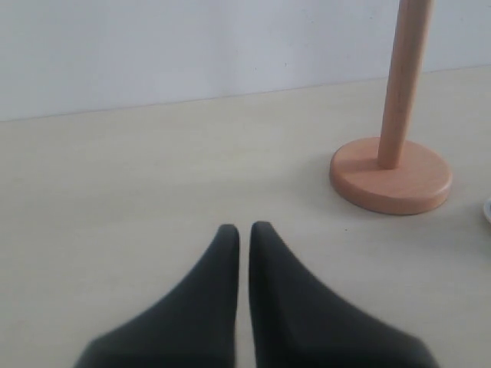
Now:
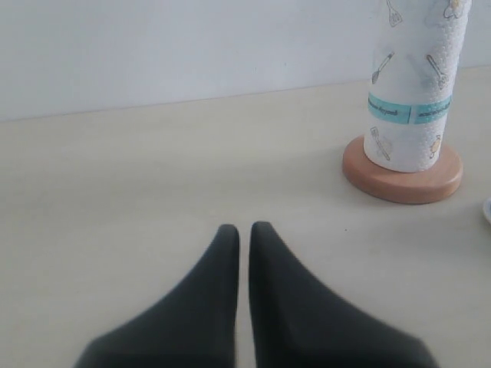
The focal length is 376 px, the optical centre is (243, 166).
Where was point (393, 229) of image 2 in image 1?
[381, 239]
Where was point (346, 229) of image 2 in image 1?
[335, 239]
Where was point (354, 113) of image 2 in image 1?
[343, 121]
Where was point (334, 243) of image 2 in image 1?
[323, 253]
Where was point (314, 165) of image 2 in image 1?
[303, 174]
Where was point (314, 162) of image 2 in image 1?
[303, 170]
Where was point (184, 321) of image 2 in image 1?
on the gripper
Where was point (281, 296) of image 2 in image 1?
on the gripper
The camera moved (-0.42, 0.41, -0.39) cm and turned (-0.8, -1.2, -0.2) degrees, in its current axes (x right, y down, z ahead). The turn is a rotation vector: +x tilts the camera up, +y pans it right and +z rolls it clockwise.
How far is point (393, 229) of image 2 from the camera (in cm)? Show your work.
Same point in image 1: (381, 239)
Lens distortion: small
With the camera's turn undone = (381, 239) rotated by (0.8, 1.2, 0.2) degrees = (389, 235)
Parallax in y = 235 − 229 = 6 px, too small to triangulate
Depth ≈ 37.0 cm
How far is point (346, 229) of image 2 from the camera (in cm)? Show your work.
Same point in image 1: (335, 239)
Lens distortion: small
With the camera's turn undone = (335, 239) rotated by (0.8, 1.2, 0.2) degrees = (343, 234)
Parallax in y = 234 − 229 = 5 px, too small to triangulate
Depth ≈ 37.3 cm
